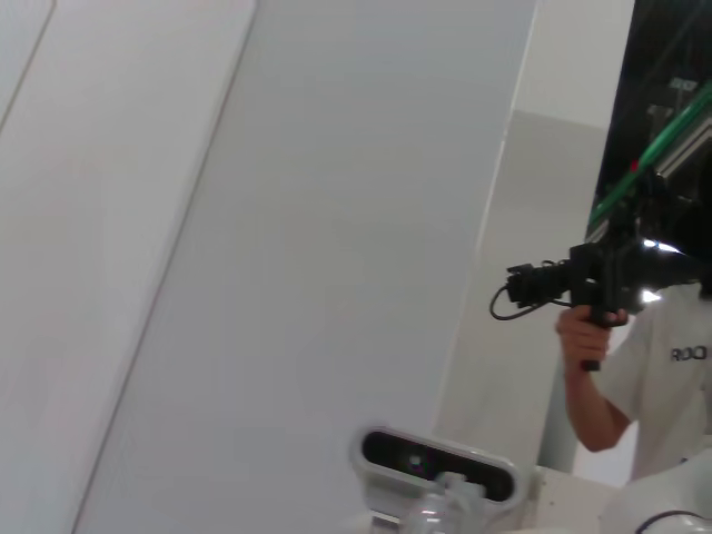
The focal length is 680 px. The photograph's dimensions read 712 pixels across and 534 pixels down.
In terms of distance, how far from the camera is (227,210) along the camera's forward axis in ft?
3.034

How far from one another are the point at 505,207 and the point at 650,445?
0.999 m

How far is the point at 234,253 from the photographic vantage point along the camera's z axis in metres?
0.912

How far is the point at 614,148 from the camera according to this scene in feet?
14.635

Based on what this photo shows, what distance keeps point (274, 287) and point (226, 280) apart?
6.5 centimetres

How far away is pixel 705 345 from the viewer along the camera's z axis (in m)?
1.058

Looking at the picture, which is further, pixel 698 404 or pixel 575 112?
pixel 575 112

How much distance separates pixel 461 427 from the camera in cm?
188.1

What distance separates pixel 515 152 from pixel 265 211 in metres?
1.293

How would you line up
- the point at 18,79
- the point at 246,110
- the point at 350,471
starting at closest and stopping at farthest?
the point at 18,79
the point at 350,471
the point at 246,110

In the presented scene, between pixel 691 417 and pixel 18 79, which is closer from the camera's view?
pixel 18 79

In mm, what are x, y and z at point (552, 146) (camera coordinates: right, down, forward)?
(601, -365, 2012)

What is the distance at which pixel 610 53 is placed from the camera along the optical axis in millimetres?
2078

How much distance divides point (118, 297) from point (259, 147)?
0.939ft

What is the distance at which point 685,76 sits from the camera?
3.844 metres

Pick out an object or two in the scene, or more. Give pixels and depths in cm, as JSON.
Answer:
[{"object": "person", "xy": [651, 367], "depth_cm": 113.0}]

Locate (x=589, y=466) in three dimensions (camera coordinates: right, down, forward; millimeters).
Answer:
(902, 741, 2567)

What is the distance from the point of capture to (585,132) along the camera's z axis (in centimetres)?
200.8
